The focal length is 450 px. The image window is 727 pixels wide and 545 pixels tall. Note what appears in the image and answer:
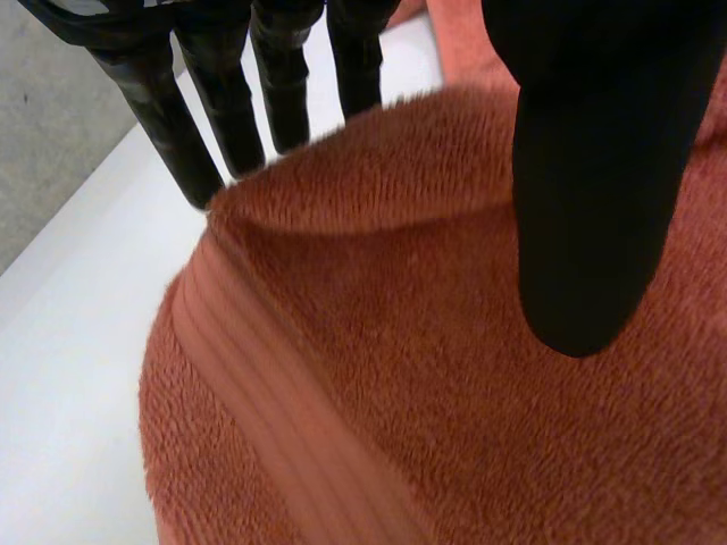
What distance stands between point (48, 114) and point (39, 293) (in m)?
0.228

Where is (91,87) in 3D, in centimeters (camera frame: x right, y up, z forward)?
(-33.4, 23.1, 54.0)

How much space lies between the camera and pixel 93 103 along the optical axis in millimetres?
548

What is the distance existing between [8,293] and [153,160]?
22.1 cm

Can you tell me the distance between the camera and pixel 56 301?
1.356 ft

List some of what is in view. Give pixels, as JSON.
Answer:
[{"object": "towel", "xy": [398, 376]}]

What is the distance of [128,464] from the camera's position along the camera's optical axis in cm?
24.6

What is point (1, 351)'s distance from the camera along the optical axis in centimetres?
41.6

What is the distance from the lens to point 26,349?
388 millimetres

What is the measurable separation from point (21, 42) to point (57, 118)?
0.081 m

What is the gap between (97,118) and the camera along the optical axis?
555 mm

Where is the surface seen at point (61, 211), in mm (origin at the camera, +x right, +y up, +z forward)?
(-376, 80, 549)

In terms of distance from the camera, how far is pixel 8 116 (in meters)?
0.502

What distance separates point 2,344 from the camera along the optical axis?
0.423 metres
